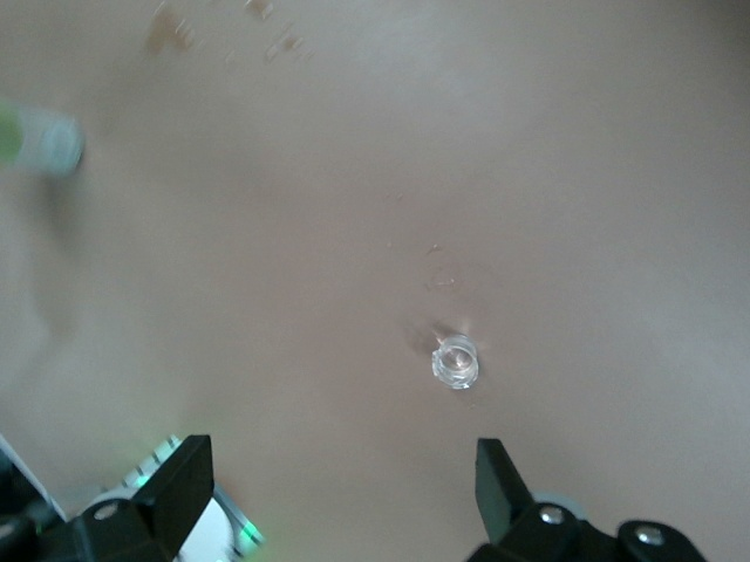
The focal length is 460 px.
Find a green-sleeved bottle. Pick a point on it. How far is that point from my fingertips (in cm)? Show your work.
Where the fingertips would meet: pixel (348, 448), depth ~ 16.4 cm
Green-sleeved bottle: pixel (40, 139), depth ~ 56.5 cm
Ahead = object depth - fingertip depth = 56.5 - 16.4 = 40.1 cm
Right of the fingertips ~ -41.4 cm
Down from the fingertips ~ -24.0 cm
Distance = sqrt(ahead**2 + right**2 + down**2) = sqrt(40.1**2 + (-41.4)**2 + (-24.0)**2) = 62.4 cm
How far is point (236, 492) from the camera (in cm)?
64.6
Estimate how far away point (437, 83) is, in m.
0.51
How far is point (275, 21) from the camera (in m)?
0.54
